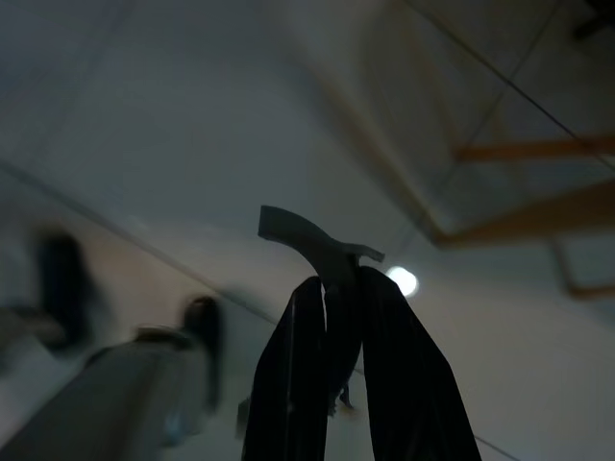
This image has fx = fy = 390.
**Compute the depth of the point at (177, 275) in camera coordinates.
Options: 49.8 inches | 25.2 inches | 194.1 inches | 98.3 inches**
25.2 inches

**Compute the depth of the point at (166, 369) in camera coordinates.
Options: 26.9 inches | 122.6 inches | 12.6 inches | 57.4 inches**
12.6 inches

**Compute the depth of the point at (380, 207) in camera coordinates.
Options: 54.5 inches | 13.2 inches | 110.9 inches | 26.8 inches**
26.8 inches

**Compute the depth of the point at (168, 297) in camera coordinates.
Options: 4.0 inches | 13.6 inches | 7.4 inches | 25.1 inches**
25.1 inches

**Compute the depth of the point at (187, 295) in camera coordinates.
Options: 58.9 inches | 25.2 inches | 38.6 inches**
25.2 inches

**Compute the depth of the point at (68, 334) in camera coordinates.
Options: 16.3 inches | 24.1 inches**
24.1 inches

